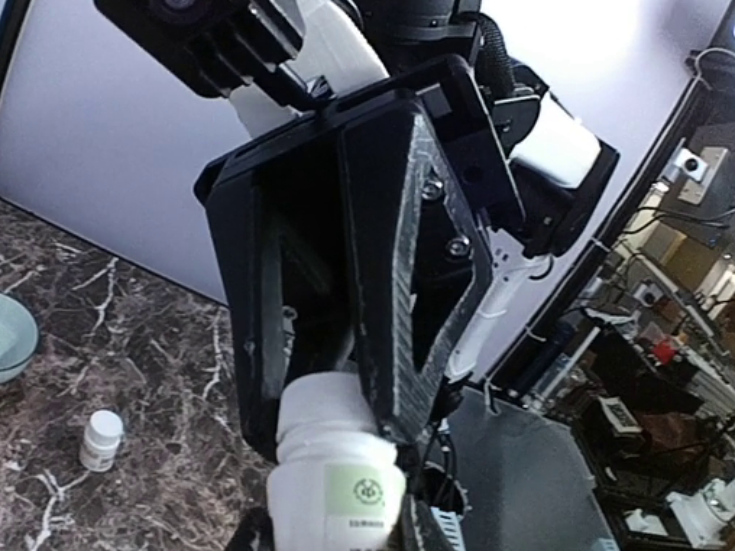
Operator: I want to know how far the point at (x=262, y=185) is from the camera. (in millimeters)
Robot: 140mm or so.
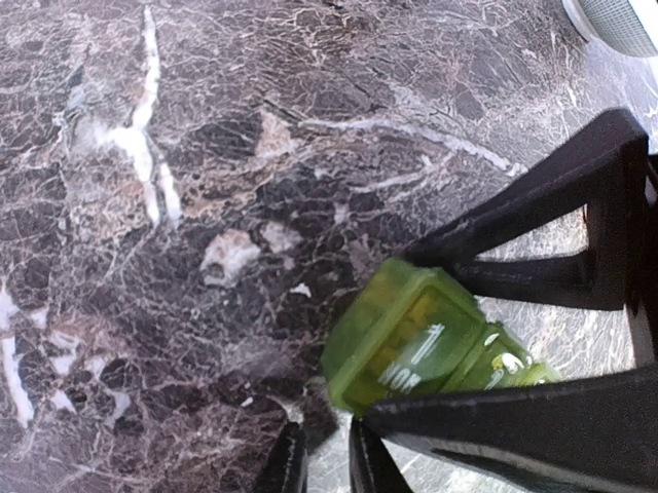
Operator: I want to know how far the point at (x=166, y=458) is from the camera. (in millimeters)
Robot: 81mm or so.
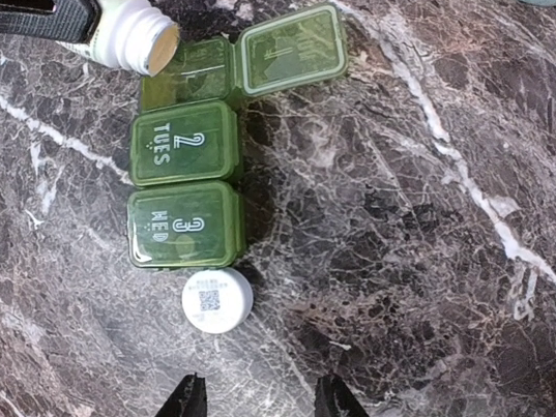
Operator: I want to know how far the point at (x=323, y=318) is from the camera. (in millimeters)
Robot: 131mm or so.
